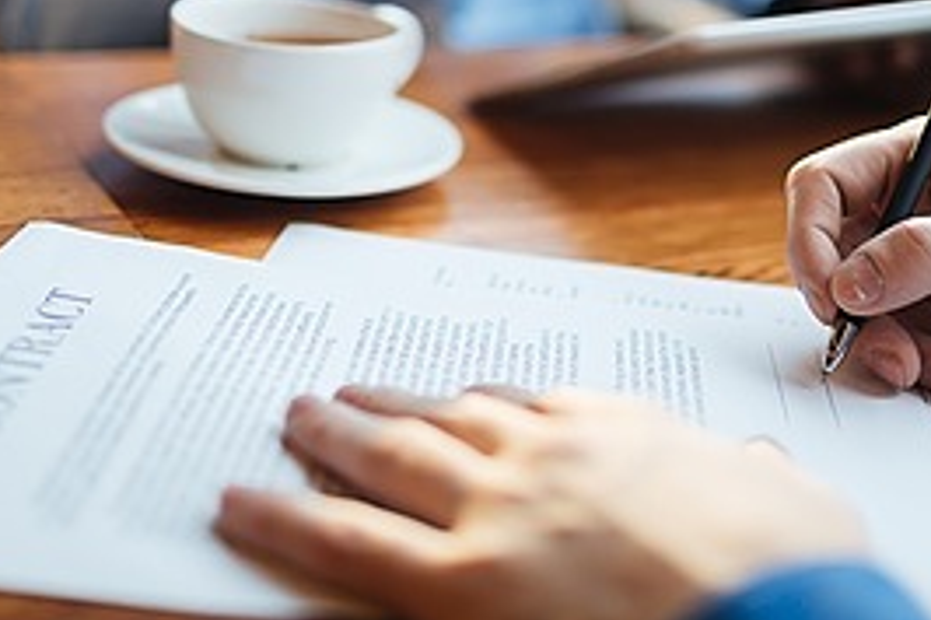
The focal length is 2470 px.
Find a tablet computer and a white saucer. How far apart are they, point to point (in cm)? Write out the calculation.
Tablet computer: at (792, 36), depth ≈ 100.7 cm
White saucer: at (337, 180), depth ≈ 92.6 cm
Difference in the image plane ≈ 18.6 cm
Depth difference = 100.7 - 92.6 = 8.1 cm
Total distance = √(difference in the image plane² + depth difference²) = √(18.6² + 8.1²) = 20.3 cm
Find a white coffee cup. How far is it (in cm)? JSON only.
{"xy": [292, 68], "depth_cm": 91.2}
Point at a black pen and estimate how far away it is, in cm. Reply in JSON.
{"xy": [925, 148], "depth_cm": 83.0}
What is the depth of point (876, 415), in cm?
78.4
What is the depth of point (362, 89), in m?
0.933
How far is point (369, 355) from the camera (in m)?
0.785
